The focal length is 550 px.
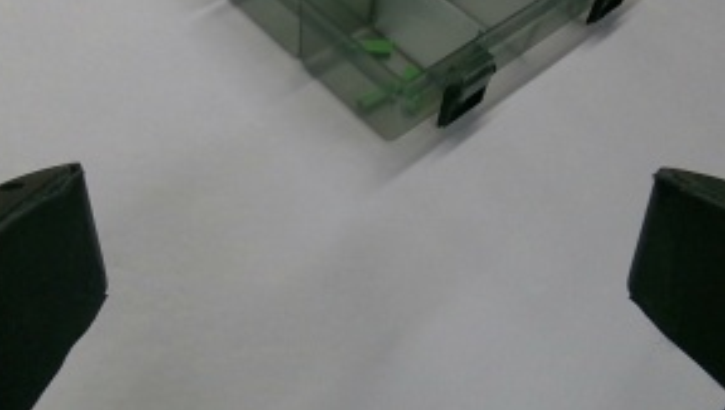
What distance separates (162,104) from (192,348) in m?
0.12

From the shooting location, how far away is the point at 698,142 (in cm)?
27.2

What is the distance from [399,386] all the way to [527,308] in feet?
0.20

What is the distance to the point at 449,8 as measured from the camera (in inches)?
9.54

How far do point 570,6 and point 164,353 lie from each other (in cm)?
24.8

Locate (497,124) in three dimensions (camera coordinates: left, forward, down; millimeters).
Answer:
(-63, 263, -38)

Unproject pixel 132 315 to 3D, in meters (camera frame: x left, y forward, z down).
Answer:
(0.084, 0.193, 0.040)

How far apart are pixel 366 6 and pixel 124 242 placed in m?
0.16

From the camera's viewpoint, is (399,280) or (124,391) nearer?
(124,391)

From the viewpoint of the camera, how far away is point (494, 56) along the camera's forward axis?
25.6 centimetres

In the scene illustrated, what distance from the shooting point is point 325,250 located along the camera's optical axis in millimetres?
217

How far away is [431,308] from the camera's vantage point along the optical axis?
209 mm

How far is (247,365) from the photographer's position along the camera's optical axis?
7.41 inches

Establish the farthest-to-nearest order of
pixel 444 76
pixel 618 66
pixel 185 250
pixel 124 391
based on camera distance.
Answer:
pixel 618 66
pixel 444 76
pixel 185 250
pixel 124 391

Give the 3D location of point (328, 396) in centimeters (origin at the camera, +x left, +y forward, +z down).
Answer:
(1.2, 18.6, 6.7)

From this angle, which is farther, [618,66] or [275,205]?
[618,66]

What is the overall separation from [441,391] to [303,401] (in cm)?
4.9

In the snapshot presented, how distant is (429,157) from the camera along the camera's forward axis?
0.815 feet

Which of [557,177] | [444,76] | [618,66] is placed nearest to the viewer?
[444,76]

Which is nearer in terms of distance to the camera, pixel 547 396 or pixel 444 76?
pixel 547 396

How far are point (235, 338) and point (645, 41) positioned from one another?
0.27 metres

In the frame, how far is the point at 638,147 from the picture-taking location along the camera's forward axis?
0.870 feet

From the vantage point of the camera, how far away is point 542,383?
0.649 feet
